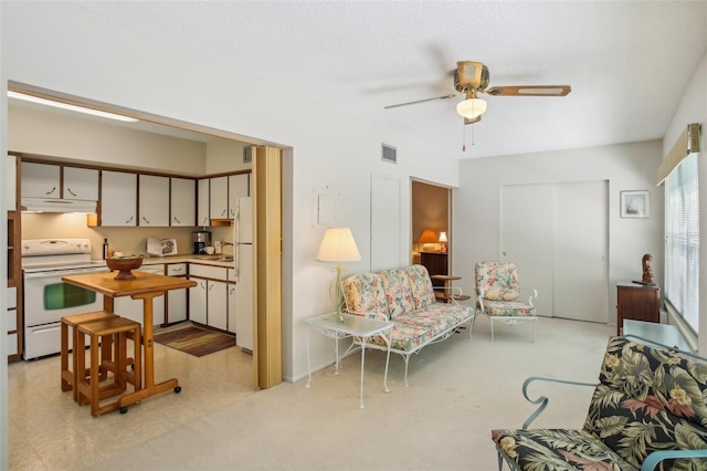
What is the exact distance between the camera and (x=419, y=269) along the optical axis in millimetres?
4867

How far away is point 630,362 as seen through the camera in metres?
1.96

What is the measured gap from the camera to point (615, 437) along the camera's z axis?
184cm

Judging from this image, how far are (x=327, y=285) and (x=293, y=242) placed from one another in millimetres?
653

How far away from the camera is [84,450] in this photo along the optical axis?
2.36 meters

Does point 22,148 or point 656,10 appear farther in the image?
point 22,148

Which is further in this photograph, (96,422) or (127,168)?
(127,168)

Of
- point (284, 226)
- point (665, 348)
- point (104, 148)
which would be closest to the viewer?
point (665, 348)

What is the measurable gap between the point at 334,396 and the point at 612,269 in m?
4.54

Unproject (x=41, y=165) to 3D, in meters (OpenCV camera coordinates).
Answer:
(-3.51, -0.79, 4.27)

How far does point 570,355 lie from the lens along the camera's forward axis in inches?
164

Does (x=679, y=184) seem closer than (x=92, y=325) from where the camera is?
No

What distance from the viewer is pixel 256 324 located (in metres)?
3.32

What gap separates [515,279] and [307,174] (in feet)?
10.9

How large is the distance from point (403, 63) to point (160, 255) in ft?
14.6

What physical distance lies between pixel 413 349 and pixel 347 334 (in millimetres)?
622

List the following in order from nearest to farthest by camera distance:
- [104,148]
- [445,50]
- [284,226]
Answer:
[445,50] → [284,226] → [104,148]

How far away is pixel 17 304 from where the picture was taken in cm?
383

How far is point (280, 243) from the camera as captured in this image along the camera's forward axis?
11.2 ft

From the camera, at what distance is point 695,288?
316 centimetres

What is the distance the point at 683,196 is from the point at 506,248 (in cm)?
275

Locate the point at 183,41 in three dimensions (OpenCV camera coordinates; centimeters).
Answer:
(-111, -127, 248)

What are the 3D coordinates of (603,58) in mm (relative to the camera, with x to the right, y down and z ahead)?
(1758, -1246, 2664)
